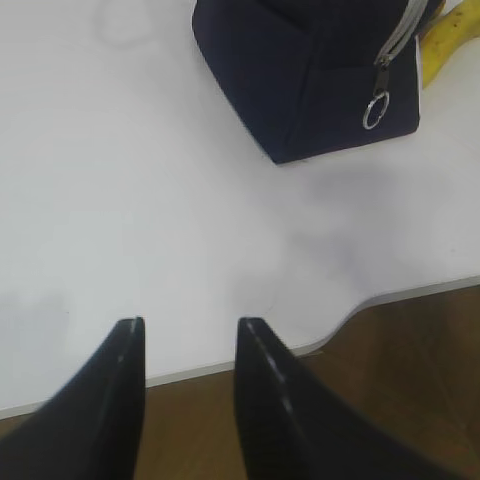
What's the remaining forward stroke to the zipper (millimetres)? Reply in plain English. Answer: About 284 millimeters, forward only.
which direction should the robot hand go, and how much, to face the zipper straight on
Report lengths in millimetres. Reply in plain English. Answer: Shift 152 millimeters to the right and 71 millimeters up.
